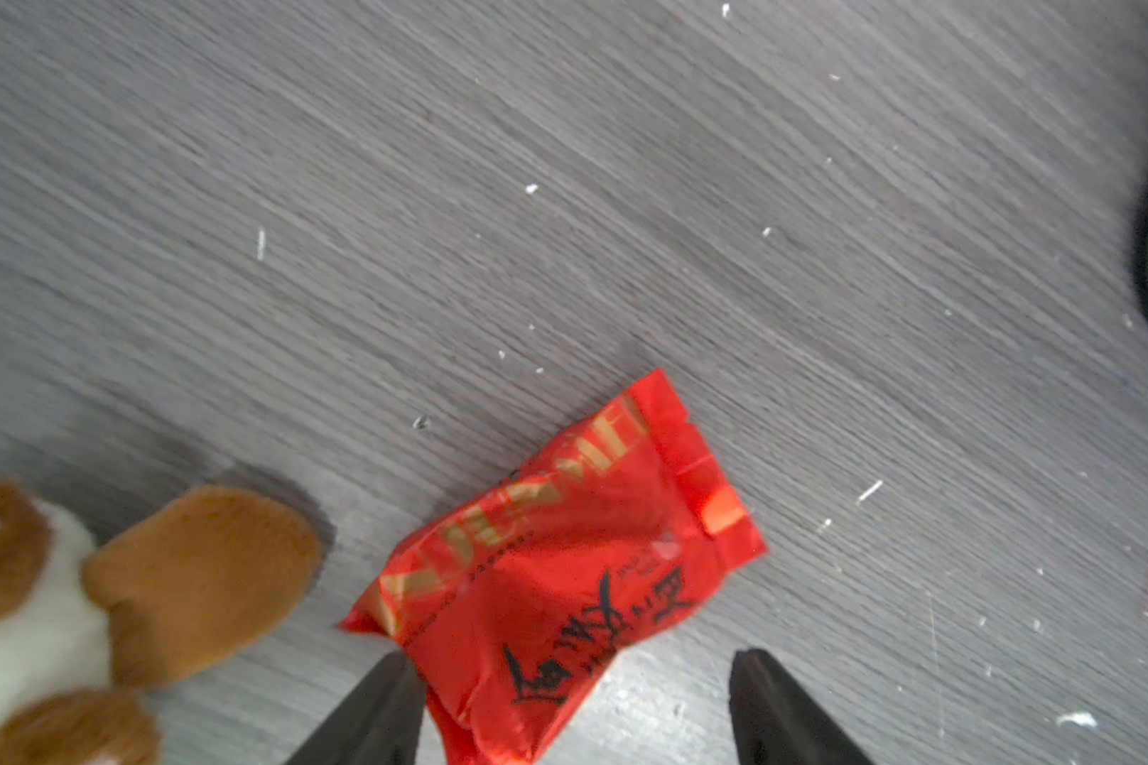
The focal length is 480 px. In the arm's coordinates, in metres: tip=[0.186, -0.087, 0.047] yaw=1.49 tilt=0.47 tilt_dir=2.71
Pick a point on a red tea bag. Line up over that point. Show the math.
Red tea bag: at (604, 543)
Going straight down, the gripper lands at: (556, 660)
Error right in the image ≈ 0.012 m
Error up in the image ≈ 0.022 m
Image right, in the arm's axes = (cos(yaw), sin(yaw)) = (cos(1.49), sin(1.49)) = (0.081, 0.997)
Image up, in the arm's axes = (-sin(yaw), cos(yaw)) = (-0.997, 0.081)
Move = error right · image right + error up · image up = 0.012 · (0.081, 0.997) + 0.022 · (-0.997, 0.081) = (-0.021, 0.014) m
New position = tip + move = (0.186, -0.087) + (-0.021, 0.014) = (0.165, -0.073) m
Distance to move = √((-0.021)² + 0.014²) = 0.025 m
Lined up before moving (within 0.02 m)? 0.025 ≥ 0.02, so no
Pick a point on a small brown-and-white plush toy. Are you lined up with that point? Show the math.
Small brown-and-white plush toy: at (25, 628)
Going straight down, the gripper lands at: (556, 660)
Error right in the image ≈ -0.102 m
Error up in the image ≈ 0.012 m
Image right, in the arm's axes = (cos(yaw), sin(yaw)) = (cos(1.49), sin(1.49)) = (0.081, 0.997)
Image up, in the arm's axes = (-sin(yaw), cos(yaw)) = (-0.997, 0.081)
Move = error right · image right + error up · image up = -0.102 · (0.081, 0.997) + 0.012 · (-0.997, 0.081) = (-0.020, -0.101) m
New position = tip + move = (0.186, -0.087) + (-0.020, -0.101) = (0.166, -0.188) m
Distance to move = √((-0.020)² + (-0.101)²) = 0.103 m
Lined up (within 0.02 m)? 0.103 ≥ 0.02, so no
